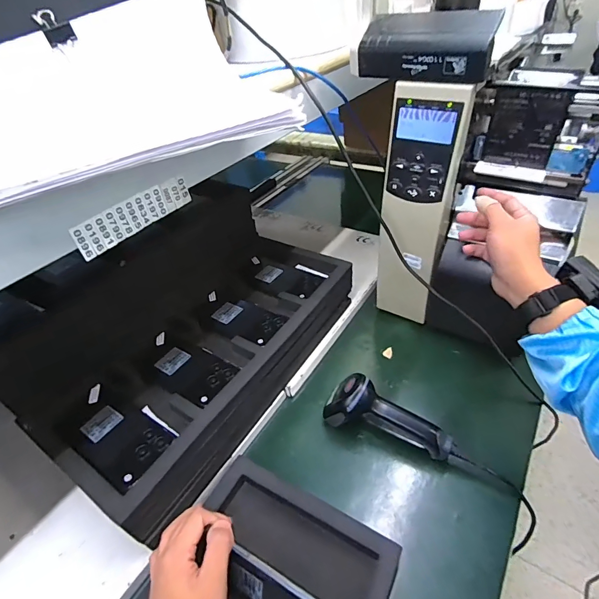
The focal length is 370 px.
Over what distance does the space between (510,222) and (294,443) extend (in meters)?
0.404

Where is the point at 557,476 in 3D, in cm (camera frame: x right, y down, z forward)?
(75.4, 51.8, 108.1)

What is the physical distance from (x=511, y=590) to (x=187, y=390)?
1.033 meters

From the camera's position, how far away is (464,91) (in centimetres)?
42.9

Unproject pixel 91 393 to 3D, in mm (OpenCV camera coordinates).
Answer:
(-276, 125, 491)

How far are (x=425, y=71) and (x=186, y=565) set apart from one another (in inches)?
22.91

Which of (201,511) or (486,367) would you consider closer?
(201,511)

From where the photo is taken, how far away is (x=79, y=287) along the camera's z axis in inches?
21.44

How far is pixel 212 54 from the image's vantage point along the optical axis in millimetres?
410

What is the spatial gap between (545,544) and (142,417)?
117.8 cm

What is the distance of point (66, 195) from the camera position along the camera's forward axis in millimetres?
281

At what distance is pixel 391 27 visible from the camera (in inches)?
17.94

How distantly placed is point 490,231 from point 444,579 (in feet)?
1.321

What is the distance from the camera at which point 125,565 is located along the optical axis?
0.410 metres

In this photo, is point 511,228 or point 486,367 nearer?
point 511,228

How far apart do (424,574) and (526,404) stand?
0.273 m

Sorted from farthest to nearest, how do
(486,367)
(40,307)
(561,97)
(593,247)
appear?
(593,247) → (486,367) → (40,307) → (561,97)

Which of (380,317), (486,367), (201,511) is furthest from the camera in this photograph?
(380,317)

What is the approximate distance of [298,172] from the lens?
128.1cm

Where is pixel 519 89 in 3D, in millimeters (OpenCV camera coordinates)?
(267, -255, 449)

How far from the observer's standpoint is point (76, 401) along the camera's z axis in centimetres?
47.8

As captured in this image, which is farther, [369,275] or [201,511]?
[369,275]

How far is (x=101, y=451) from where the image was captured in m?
0.425
